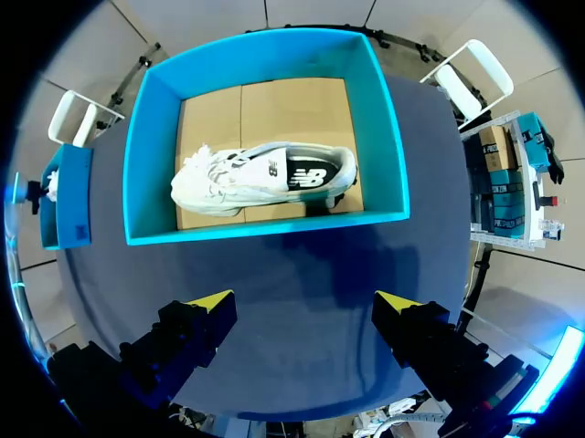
Input: How much farther into the scene does the spot at (462, 244) lie than the white sneaker located at (255, 179) in cm? A rough figure will do. Don't use digits.
Output: fourteen centimetres
Input: How much farther into the scene does the spot at (395, 291) lie than the spot at (360, 78) in cm? A rough figure will do. Don't use digits.
Output: eleven centimetres
Input: How much farther into the scene does the spot at (318, 164) lie than the spot at (331, 191) in cm? A rough figure will do. Don't use digits.
Output: five centimetres
Input: How much farther into the scene does the spot at (226, 217) lie than the spot at (380, 89) in cm? A rough figure will do. Don't use digits.
Output: thirteen centimetres
